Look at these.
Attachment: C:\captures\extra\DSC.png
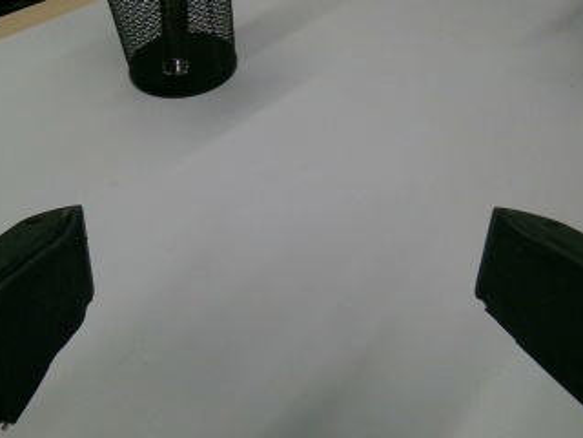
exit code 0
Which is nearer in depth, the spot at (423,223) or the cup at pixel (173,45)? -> the spot at (423,223)
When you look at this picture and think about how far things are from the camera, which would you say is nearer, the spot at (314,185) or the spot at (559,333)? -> the spot at (559,333)
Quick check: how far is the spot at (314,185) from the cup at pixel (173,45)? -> about 128 mm
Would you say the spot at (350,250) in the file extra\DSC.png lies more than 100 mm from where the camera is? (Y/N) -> Y
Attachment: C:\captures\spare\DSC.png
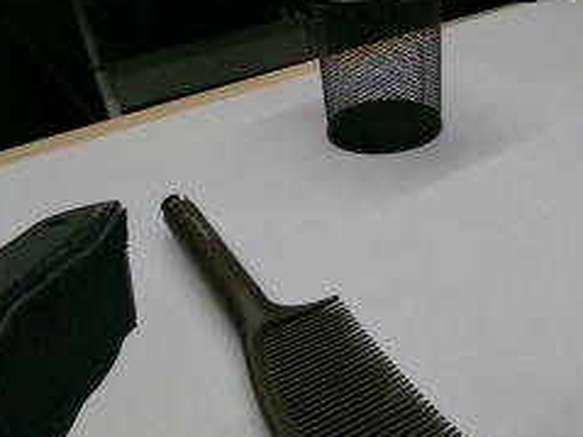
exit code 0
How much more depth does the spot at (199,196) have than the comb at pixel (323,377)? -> about 136 mm
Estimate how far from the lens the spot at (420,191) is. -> about 301 mm
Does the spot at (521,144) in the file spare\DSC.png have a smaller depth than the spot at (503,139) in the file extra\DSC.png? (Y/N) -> N
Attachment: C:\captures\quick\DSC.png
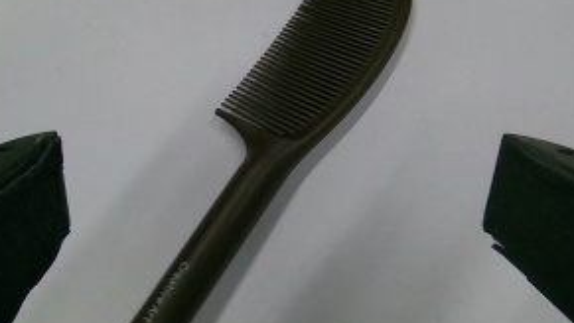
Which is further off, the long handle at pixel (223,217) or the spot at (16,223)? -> the long handle at pixel (223,217)
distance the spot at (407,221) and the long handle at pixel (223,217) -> about 71 mm
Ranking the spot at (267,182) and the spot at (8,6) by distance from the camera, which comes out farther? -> the spot at (8,6)
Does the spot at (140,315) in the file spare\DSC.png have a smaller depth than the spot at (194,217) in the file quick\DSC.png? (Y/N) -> N
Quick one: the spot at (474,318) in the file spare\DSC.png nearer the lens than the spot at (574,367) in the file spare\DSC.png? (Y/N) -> N
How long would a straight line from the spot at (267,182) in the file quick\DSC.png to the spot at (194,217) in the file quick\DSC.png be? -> about 36 mm
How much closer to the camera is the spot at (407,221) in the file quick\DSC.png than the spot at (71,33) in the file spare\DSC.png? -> 1469 mm
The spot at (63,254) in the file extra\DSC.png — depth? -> about 76 mm
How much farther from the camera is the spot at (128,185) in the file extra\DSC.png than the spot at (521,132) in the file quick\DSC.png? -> 47 mm
